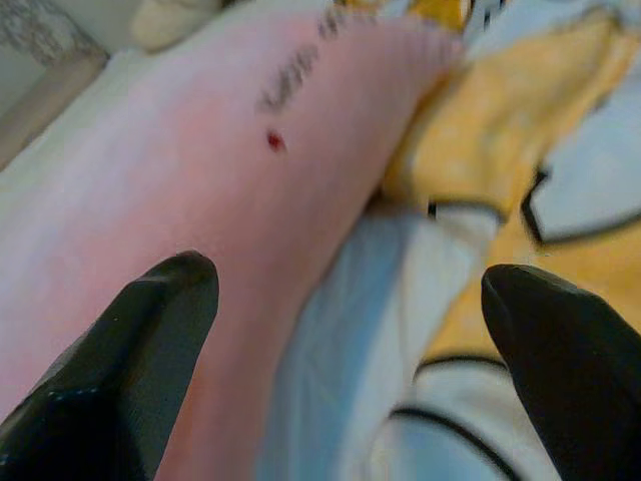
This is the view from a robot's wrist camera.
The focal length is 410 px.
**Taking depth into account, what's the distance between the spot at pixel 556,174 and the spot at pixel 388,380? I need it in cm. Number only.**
12.9

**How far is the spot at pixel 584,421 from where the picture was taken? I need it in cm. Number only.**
6.8

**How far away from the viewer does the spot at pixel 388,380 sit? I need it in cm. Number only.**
19.5

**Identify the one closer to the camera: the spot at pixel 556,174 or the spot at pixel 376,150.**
spot at pixel 556,174

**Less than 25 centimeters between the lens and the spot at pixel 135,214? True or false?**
True.

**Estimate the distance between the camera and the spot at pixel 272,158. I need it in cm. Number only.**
18.5

